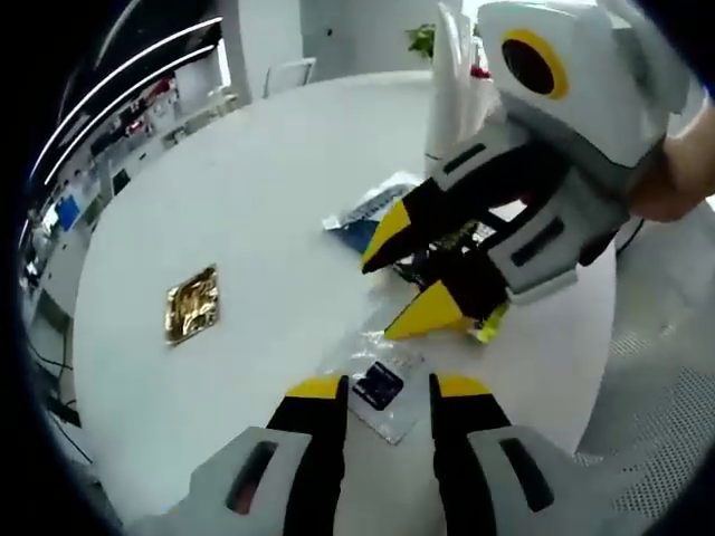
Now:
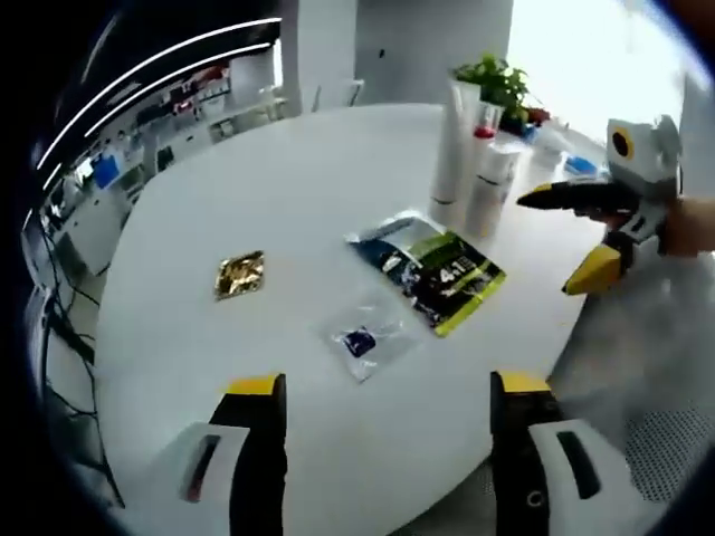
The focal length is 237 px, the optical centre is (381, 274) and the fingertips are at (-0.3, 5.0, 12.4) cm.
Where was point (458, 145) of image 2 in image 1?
[455, 89]
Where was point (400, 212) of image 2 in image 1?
[387, 180]
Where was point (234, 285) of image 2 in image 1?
[186, 322]
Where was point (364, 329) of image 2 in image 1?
[381, 367]
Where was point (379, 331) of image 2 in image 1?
[400, 367]
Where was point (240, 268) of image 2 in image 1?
[190, 296]
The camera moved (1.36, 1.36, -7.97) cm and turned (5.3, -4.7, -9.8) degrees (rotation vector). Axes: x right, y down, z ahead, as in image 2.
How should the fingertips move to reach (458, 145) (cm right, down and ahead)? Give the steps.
Same point in image 1: (455, 89)
Lens distortion: too large to triangulate
Estimated depth ≈ 23.1 cm
Right of the camera ≈ 8.8 cm
Down from the camera ≈ -14.7 cm
Offset = (right, down, depth) - fingertips = (8.8, -14.7, 23.1) - (-0.3, 5.0, 12.4) = (9.1, -19.7, 10.7) cm
Between the fingers? no
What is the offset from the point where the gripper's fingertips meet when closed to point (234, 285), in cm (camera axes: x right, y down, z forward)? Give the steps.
Same point in image 1: (186, 322)
Lens distortion: too large to triangulate
Estimated depth ≈ 23.6 cm
Right of the camera ≈ -17.1 cm
Down from the camera ≈ 1.3 cm
Offset = (right, down, depth) - fingertips = (-17.1, 1.3, 23.6) - (-0.3, 5.0, 12.4) = (-16.8, -3.7, 11.2) cm
Between the fingers? no
